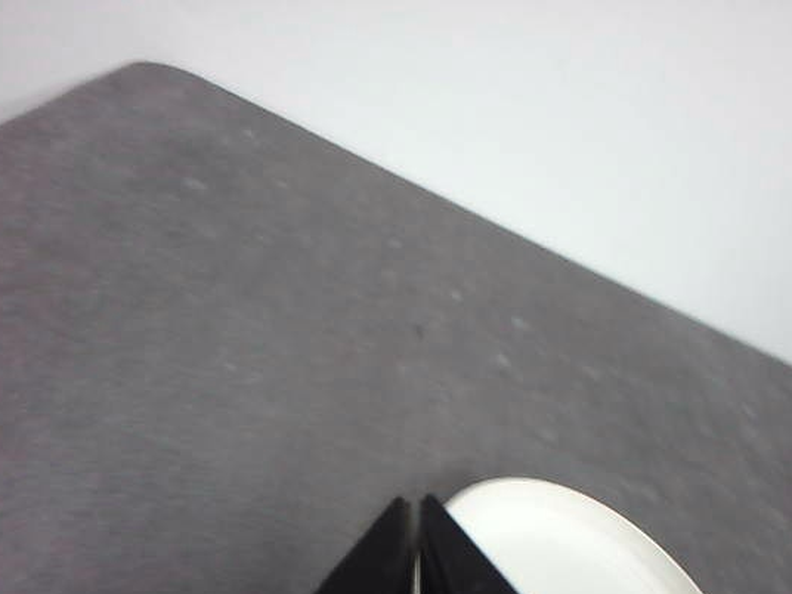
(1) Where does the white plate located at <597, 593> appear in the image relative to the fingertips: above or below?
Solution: Below.
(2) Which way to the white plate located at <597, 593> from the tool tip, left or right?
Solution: Right.
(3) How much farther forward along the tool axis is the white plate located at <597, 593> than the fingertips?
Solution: ~0.218 m.
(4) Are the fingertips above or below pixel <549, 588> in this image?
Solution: Above.
